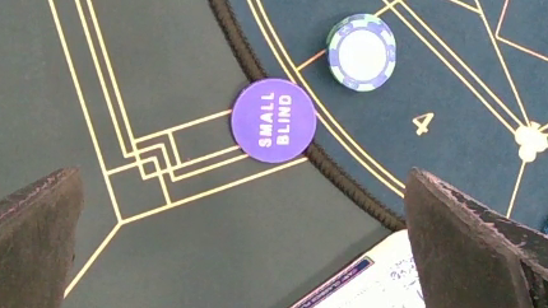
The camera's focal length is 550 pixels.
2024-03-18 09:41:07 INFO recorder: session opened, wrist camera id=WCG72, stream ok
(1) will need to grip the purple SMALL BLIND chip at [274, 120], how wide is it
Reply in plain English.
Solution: Width-wise, the purple SMALL BLIND chip at [274, 120] comes in at 5 centimeters.
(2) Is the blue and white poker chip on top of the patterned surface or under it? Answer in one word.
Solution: On
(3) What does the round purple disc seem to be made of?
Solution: Hard plastic
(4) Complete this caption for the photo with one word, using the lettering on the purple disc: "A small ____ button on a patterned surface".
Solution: Blind
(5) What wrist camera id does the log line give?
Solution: The wrist camera id is WCG72.
